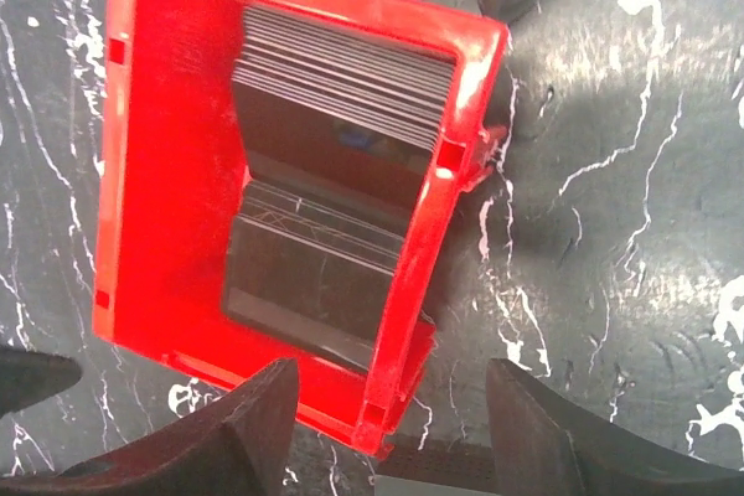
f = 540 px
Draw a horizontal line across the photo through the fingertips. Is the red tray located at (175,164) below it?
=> No.
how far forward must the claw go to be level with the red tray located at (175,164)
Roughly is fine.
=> Approx. 0.09 m.
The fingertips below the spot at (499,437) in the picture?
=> No.
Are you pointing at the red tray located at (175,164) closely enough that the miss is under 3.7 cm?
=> No
